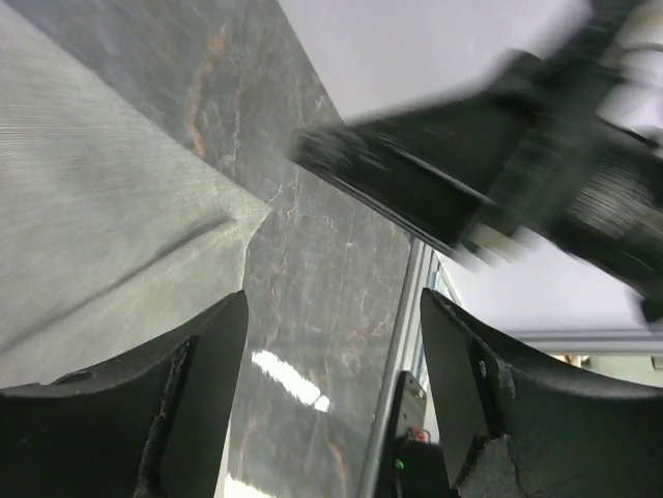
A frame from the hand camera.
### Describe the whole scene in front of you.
A pale grey-green cloth lies on a dark, marbled surface with rusty-brown veins and a bright reflection. My two black gripper fingers reach in from the bottom, and a blurry dark object juts in from the upper right. Beyond the metallic-looking edge of the surface are plain white areas and a dark item with small red and green spots.

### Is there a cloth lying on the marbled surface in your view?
Yes, there is.

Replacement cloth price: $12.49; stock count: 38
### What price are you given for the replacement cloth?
The replacement cloth costs $12.49.

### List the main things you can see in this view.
Gripper fingers, grey-green cloth, dark marbled surface, blurry black object, white surfaces

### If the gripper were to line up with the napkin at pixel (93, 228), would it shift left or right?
The answer is left.

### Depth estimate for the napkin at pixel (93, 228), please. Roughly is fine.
Looks like 8 in.

